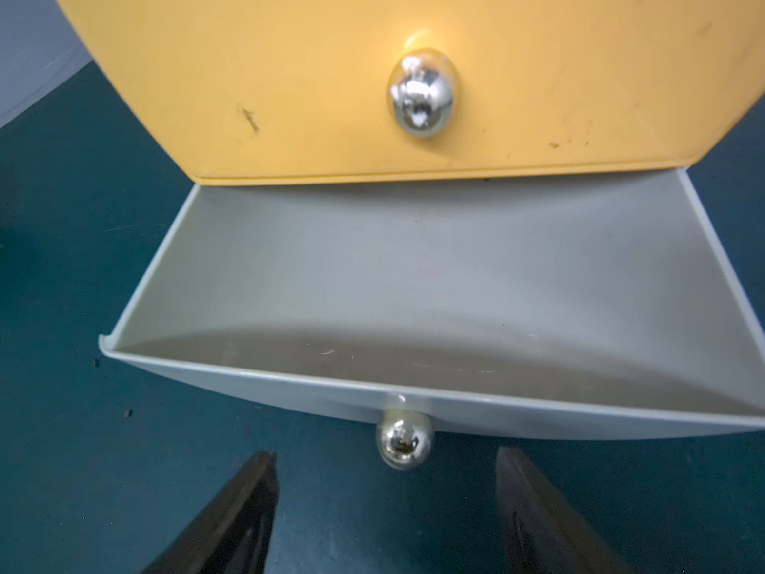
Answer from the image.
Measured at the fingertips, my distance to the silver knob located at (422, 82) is 11 cm.
